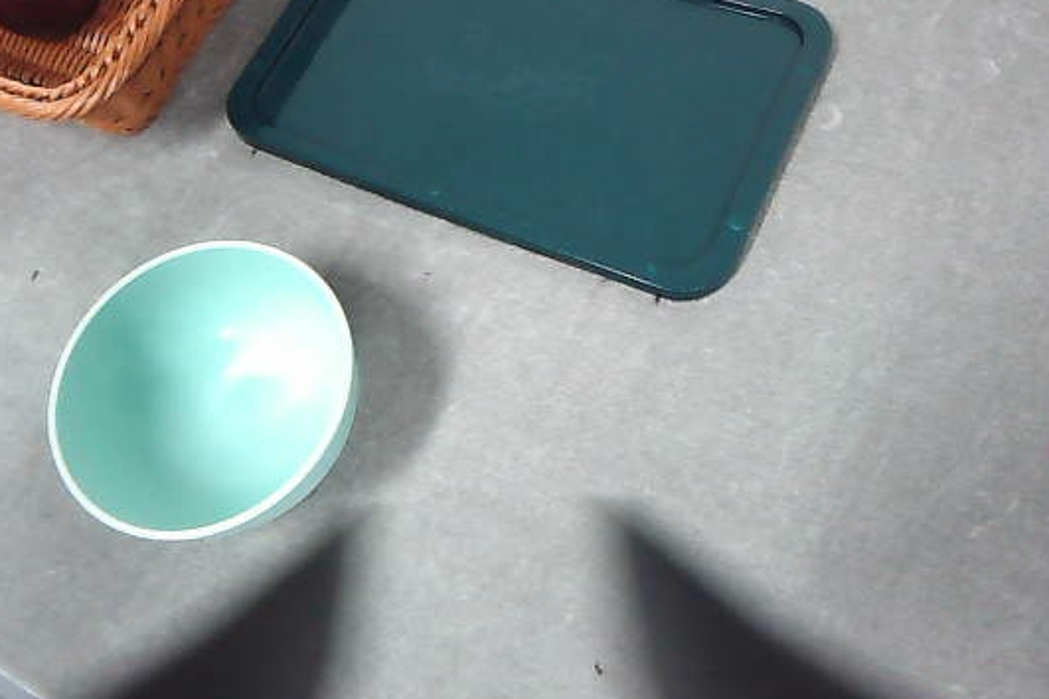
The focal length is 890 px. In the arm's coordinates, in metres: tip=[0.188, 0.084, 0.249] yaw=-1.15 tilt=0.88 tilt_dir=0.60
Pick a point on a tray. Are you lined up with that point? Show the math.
Tray: pixel (528, 91)
Spot straight below the gripper: (613, 690)
Gap right in the image ~ -0.022 m
Gap up in the image ~ 0.269 m
Image right, in the arm's axes = (cos(yaw), sin(yaw)) = (cos(-1.15), sin(-1.15)) = (0.408, -0.913)
Image up, in the arm's axes = (-sin(yaw), cos(yaw)) = (0.913, 0.408)
Move = gap right * image right + gap up * image up = -0.022 * (0.408, -0.913) + 0.269 * (0.913, 0.408) = (0.237, 0.130) m
Goal = tip + move = (0.188, 0.084) + (0.237, 0.130) = (0.425, 0.214) m
Length of the move = sqrt(0.237**2 + 0.130**2) = 0.270 m
Lined up (within 0.02 m)? 0.270 >= 0.02, so no
